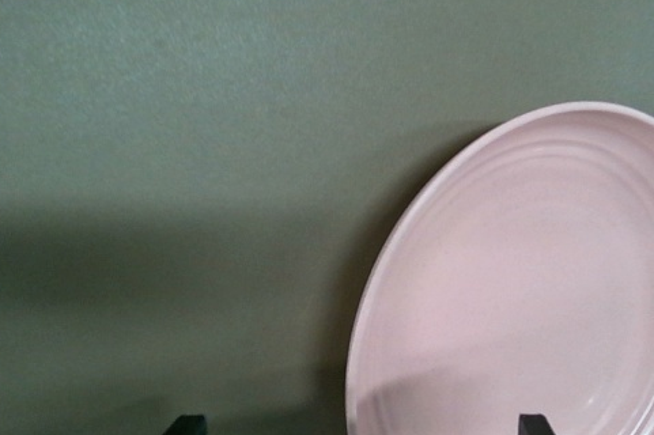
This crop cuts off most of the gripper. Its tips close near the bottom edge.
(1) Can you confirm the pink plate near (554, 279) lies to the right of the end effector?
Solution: yes
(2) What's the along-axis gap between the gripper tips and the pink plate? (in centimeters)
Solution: approximately 6.7 cm
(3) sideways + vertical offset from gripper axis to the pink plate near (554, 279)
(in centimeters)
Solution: right 7.8 cm / up 3.4 cm
